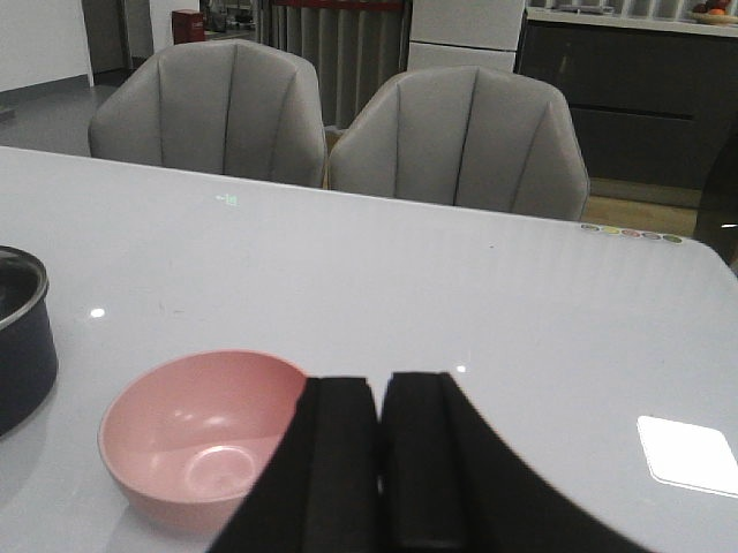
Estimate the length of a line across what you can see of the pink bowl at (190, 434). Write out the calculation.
True size: about 13.0 cm
Edge pixels: (139, 510), (242, 350)
Size in pixels = sqrt((242 - 139)^2 + (510 - 350)^2) = 190 px
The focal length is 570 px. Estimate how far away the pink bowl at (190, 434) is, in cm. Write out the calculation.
Depth = focal length * true size / size in pixels = 570 * 13.0 / 190 = 39.0 cm
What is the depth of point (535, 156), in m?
1.057
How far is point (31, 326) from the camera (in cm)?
39.0
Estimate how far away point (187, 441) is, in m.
0.388
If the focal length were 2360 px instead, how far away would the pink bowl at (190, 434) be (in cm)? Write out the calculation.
Depth = focal length * true size / size in pixels = 2360 * 13.0 / 190 = 161.5 cm
